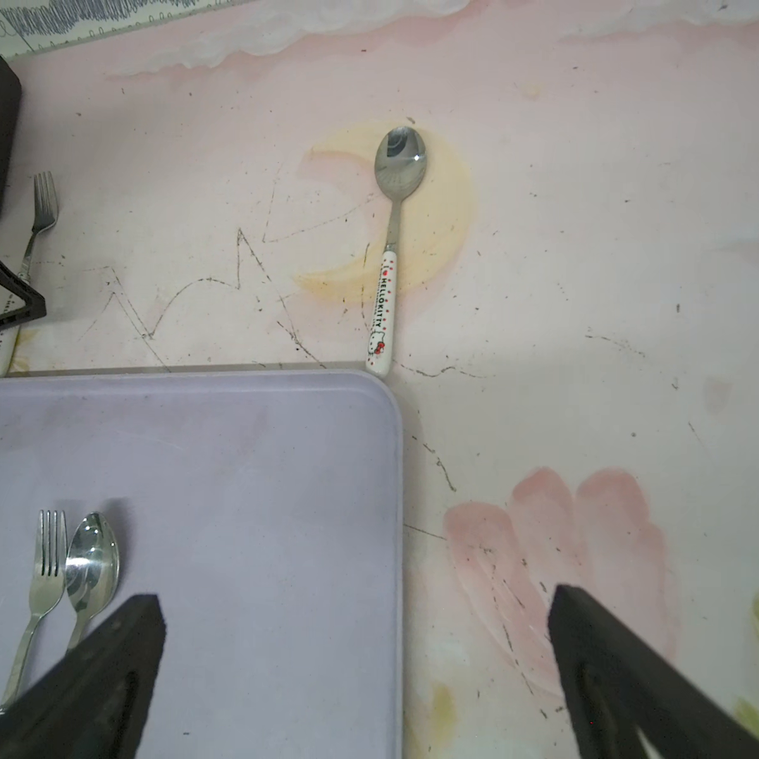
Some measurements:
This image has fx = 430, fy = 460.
remaining stroke from fingertips to the lilac tray seen at (262, 493): 0.131 m.
planar fingertip move to the matching spoon seen at (389, 250): 0.023 m right / 0.029 m up.
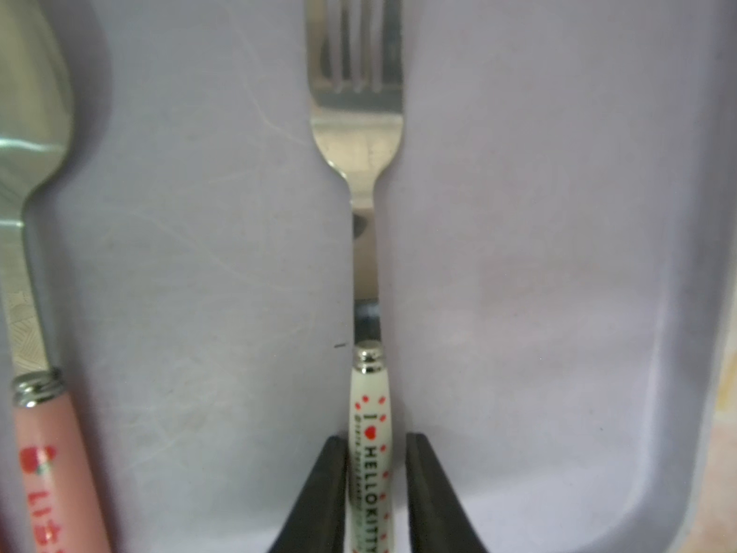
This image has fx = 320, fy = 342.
remaining stroke from fingertips to the white-handled fork seen at (366, 272): 0.012 m.
planar fingertip move to the white-handled fork seen at (366, 272): 0.003 m left / 0.051 m up.
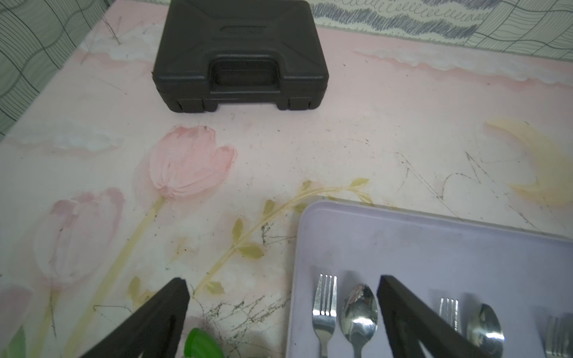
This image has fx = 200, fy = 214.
remaining stroke from fingertips to the black case seen at (240, 52): 0.257 m.
planar fingertip move to the black case seen at (240, 52): 0.059 m left / 0.104 m up.
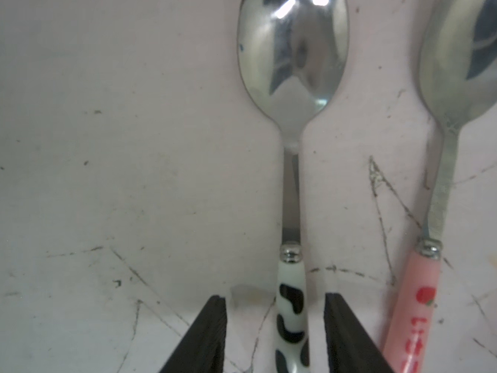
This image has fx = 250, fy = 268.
remaining stroke from fingertips to the cow-patterned spoon seen at (291, 53): 0.031 m.
planar fingertip move to the cow-patterned spoon seen at (291, 53): 0.005 m right / 0.082 m up.
